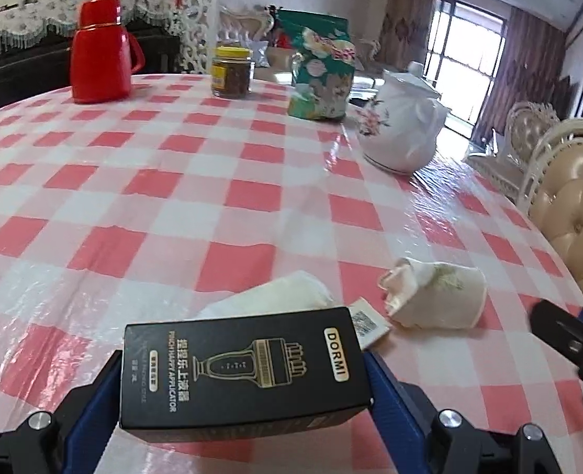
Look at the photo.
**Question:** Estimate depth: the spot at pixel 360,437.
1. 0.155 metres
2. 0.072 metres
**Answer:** 1

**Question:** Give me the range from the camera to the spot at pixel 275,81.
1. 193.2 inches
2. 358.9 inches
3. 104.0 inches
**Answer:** 3

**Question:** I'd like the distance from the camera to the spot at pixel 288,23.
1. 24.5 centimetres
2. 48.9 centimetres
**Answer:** 2

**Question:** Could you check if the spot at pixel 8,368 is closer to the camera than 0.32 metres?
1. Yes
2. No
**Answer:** 1

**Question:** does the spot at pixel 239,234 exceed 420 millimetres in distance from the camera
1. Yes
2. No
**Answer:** 2

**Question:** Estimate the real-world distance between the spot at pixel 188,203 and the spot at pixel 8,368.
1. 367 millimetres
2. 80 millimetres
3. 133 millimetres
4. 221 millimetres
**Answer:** 4

